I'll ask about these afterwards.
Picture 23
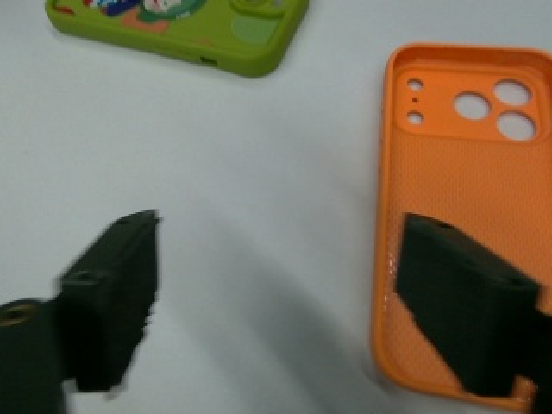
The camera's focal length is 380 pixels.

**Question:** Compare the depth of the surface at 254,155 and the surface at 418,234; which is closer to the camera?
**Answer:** the surface at 418,234

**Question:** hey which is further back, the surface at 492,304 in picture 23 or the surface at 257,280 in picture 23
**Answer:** the surface at 257,280 in picture 23

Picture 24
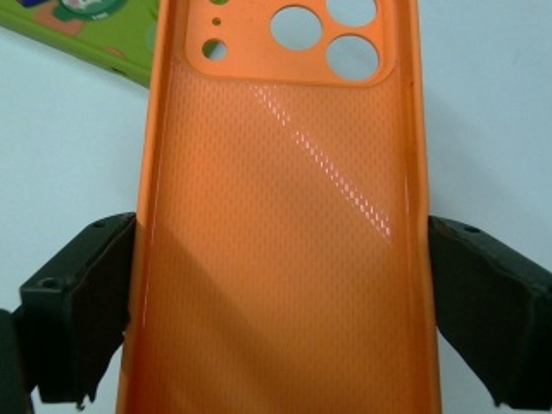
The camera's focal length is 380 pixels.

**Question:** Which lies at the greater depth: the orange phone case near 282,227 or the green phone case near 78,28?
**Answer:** the green phone case

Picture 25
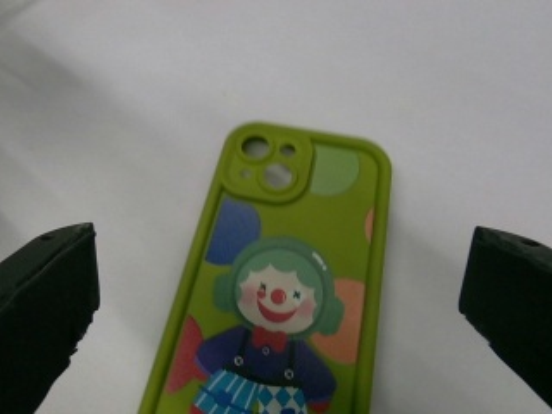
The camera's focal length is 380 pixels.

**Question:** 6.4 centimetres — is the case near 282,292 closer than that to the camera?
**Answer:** nope

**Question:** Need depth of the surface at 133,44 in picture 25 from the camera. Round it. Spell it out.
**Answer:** twenty-two centimetres

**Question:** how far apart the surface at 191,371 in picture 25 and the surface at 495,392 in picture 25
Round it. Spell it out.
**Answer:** eleven centimetres

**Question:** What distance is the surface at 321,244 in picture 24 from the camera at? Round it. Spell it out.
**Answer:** nine centimetres

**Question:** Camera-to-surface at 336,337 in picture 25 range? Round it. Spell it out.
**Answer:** fourteen centimetres

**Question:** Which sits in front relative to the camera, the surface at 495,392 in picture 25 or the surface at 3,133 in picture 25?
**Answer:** the surface at 495,392 in picture 25

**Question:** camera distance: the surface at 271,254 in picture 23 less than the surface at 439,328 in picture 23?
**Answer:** nope

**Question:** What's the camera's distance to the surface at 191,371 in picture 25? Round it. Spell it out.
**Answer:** thirteen centimetres

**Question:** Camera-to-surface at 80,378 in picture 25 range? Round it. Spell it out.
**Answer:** fourteen centimetres

